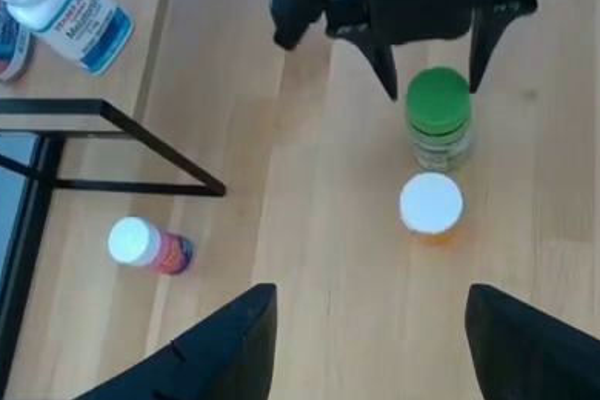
Question: Would the centre of the photo get closer to the white cap at (433, 194) if the white cap at (433, 194) were nudged slightly leftward?
Answer: Yes.

Question: Suppose the camera were aimed squarely at the white cap at (433, 194). Which way, left or right, should it pan to center the white bottle at (60, 5)?
Answer: Left.

Question: With y growing downward, would a filter keeping objects whose y is greater than the y of the white bottle at (60, 5) keep the white cap at (433, 194)?
Answer: Yes.

Question: If the white bottle at (60, 5) were dragged vertically to the bottom of the photo, would the bottom-left quarter contain it?
Answer: Yes.

